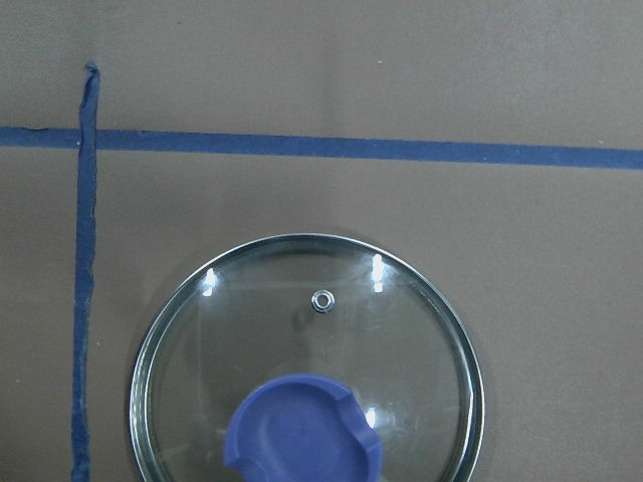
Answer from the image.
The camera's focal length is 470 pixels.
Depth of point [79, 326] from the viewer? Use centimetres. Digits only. 23.4
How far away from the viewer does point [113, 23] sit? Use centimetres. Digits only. 23.1
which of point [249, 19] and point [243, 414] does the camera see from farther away point [249, 19]
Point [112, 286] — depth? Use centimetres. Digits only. 23.4
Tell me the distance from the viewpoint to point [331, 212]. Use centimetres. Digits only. 23.5
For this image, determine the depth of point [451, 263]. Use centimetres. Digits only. 23.6
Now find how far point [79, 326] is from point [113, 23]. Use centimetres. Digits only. 15.2
